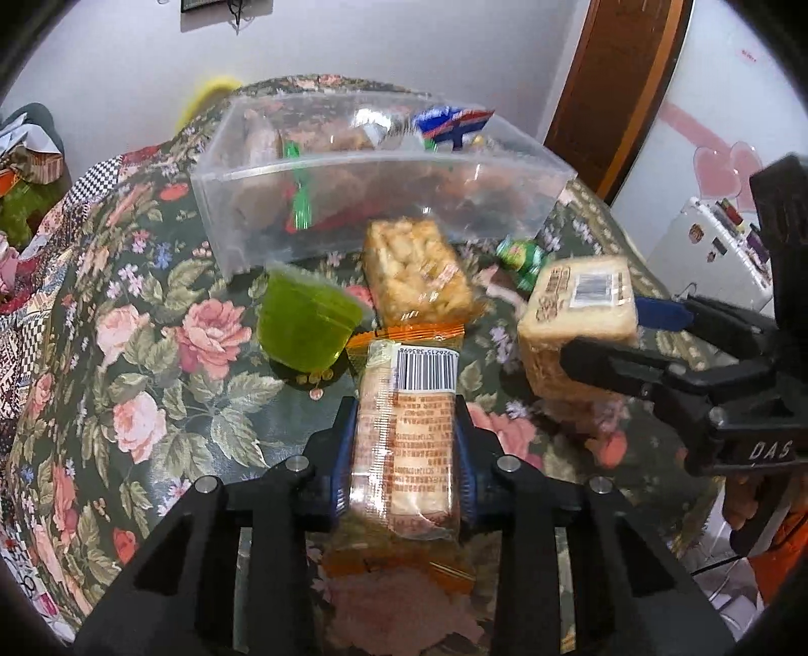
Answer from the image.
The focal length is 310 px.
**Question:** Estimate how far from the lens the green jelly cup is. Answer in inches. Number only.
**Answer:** 5.0

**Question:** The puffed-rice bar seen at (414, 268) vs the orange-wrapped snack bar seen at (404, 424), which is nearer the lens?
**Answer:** orange-wrapped snack bar

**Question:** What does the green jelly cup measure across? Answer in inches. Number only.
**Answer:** 1.6

